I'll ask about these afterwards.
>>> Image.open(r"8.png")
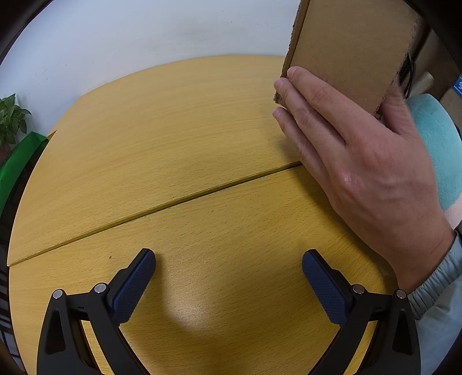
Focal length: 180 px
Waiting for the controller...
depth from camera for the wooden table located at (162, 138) Approx. 208 millimeters
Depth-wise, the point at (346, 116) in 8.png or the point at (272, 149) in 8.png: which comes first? The point at (346, 116) in 8.png
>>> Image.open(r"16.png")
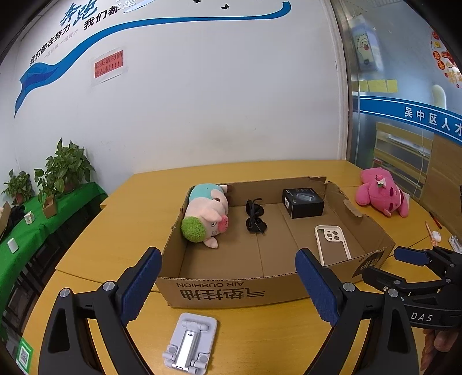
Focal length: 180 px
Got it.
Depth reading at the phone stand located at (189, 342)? Approx. 193 millimeters
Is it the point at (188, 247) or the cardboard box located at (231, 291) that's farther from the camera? The point at (188, 247)
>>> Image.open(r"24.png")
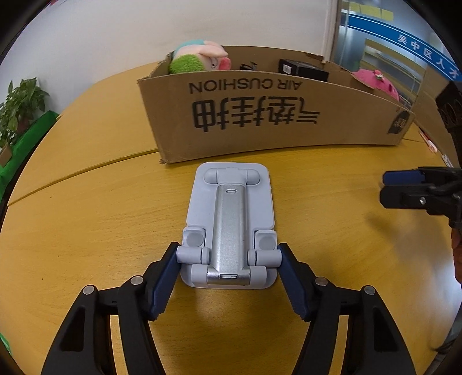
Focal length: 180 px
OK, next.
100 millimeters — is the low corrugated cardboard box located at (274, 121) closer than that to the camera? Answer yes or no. No
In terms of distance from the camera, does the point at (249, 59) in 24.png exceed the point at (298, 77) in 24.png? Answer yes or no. Yes
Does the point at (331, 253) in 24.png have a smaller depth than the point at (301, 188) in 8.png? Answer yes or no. Yes
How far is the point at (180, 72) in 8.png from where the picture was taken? Approx. 444 millimeters
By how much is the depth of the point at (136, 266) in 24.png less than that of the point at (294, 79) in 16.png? 663 millimeters
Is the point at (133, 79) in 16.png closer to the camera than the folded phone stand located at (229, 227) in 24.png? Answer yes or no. No
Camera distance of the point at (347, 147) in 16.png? Approx. 952 millimeters
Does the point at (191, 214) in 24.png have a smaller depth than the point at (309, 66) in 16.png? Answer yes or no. Yes
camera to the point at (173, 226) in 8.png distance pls Approx. 138 millimeters
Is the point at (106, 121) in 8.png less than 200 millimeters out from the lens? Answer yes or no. No
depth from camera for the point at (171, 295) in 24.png Approx. 106 millimeters
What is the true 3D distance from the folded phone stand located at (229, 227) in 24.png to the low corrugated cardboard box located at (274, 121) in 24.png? Approx. 112 millimeters
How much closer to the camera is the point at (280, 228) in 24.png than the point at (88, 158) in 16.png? 791 millimeters
